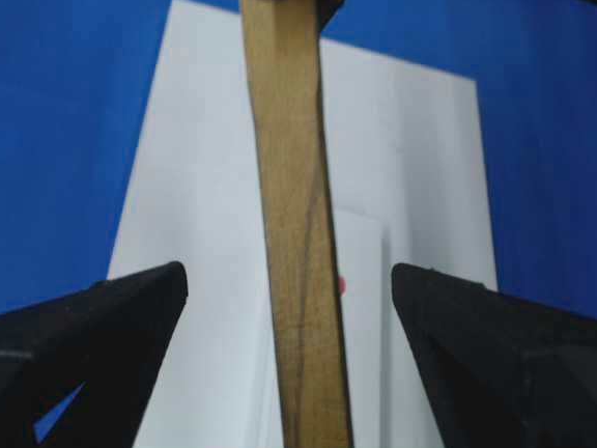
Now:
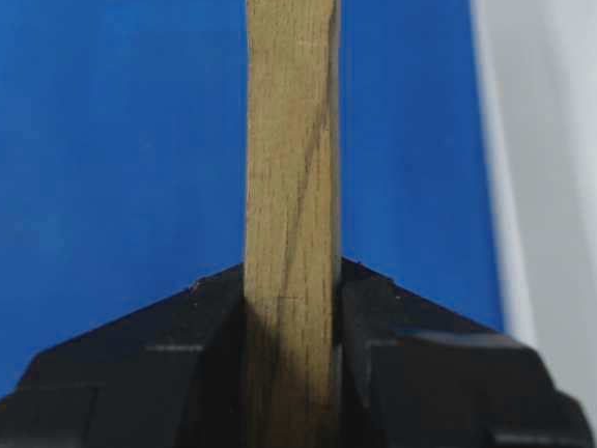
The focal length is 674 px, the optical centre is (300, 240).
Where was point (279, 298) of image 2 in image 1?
moved
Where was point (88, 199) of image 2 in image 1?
out of view
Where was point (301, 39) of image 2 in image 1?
moved
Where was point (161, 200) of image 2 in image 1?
out of view
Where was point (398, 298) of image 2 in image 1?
on the gripper
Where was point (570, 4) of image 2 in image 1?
[205, 242]
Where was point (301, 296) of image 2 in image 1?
moved
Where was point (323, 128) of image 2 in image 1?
moved
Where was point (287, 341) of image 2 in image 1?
moved
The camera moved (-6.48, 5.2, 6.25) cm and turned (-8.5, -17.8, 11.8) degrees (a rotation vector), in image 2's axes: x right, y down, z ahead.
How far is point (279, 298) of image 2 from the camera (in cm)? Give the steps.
Same point in image 1: it moved, so can't triangulate
Depth by eye ≈ 11.4 cm
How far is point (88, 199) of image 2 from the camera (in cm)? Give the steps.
Same point in image 1: out of view, so can't triangulate
Depth by eye ≈ 29.1 cm
